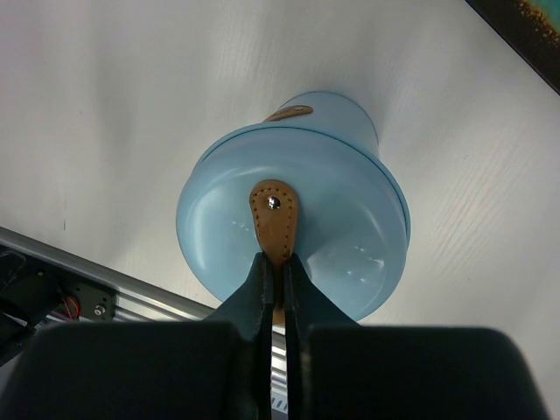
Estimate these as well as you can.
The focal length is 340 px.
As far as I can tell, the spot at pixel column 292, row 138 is 134 mm from the camera.
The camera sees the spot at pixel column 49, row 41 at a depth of 320 mm.
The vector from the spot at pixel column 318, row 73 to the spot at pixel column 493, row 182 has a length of 183 mm.
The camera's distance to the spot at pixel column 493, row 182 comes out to 303 mm.
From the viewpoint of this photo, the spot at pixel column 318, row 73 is 290 mm away.
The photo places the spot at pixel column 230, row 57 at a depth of 297 mm.
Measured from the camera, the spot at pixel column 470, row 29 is 255 mm away.
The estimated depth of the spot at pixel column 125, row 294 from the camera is 466 mm.
